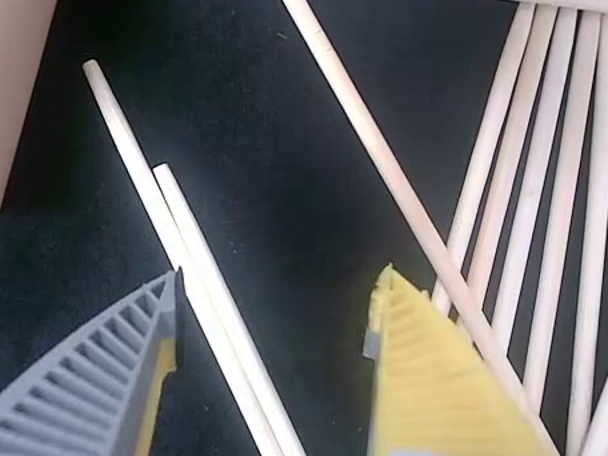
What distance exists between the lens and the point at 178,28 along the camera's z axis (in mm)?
172

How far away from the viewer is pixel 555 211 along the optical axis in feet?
0.590

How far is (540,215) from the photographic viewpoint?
0.590ft

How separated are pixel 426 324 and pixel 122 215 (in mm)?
95

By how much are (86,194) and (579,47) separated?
0.147m

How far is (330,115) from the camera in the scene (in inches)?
6.89

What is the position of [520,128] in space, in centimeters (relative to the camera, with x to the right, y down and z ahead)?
(6.1, -2.8, 17.9)

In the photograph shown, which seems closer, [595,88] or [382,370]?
[382,370]

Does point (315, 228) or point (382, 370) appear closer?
point (382, 370)

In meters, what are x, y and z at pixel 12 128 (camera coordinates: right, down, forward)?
(-0.073, -0.025, 0.145)

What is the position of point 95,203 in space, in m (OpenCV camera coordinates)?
(-0.060, -0.007, 0.170)

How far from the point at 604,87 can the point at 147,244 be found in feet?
0.450

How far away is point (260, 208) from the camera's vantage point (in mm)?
174

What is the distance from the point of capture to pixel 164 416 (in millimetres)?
171

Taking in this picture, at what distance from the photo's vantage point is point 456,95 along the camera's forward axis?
6.99 inches

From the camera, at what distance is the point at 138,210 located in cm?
17.1

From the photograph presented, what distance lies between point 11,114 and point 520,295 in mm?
145

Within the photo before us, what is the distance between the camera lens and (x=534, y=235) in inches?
7.07

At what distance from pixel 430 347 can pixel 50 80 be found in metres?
0.129

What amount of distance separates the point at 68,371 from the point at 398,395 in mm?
52
